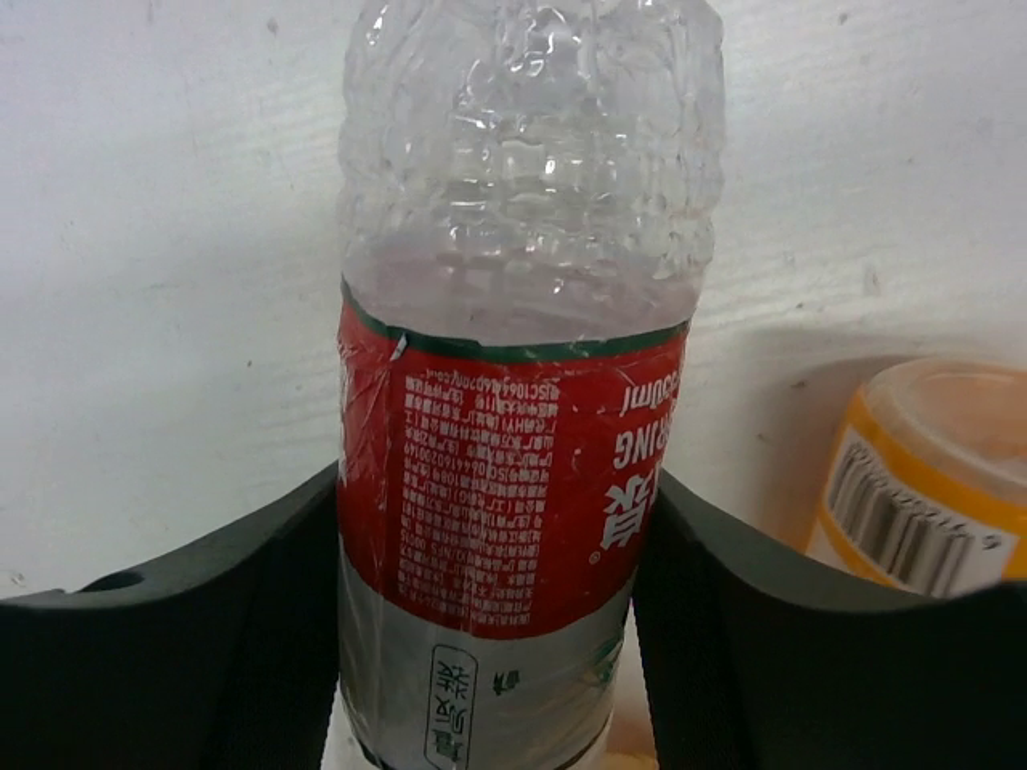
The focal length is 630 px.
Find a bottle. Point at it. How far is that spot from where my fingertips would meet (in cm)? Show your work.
Where the fingertips would meet: at (489, 493), depth ≈ 14.8 cm
Bottle: at (475, 368), depth ≈ 8.3 cm
Forward = object depth - fingertip depth = 8.3 - 14.8 = -6.5 cm
Right of the fingertips ≈ 0.2 cm
Down from the fingertips ≈ -2.7 cm
Straight-line distance = sqrt(forward^2 + right^2 + down^2) = sqrt((-6.5)^2 + 0.2^2 + (-2.7)^2) = 7.0 cm
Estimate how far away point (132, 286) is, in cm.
14.9
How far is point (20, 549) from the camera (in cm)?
17.2
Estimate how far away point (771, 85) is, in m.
0.13
